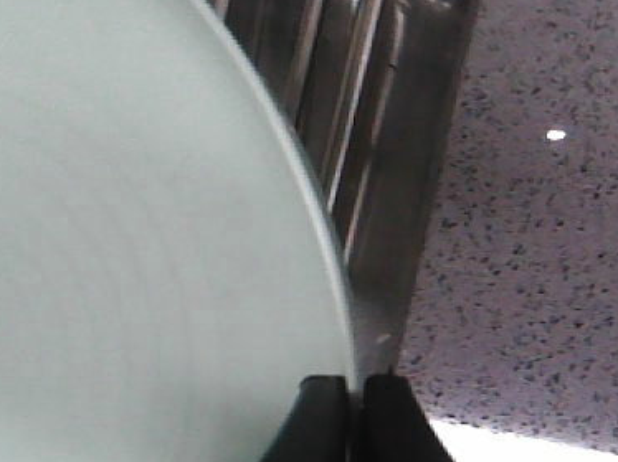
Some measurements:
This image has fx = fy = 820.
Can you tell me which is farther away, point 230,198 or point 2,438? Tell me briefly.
My answer is point 2,438.
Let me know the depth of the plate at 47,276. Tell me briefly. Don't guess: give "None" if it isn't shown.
About 17.0 centimetres from the camera.
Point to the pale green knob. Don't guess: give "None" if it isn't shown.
None
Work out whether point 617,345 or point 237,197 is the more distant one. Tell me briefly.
Point 617,345 is farther.
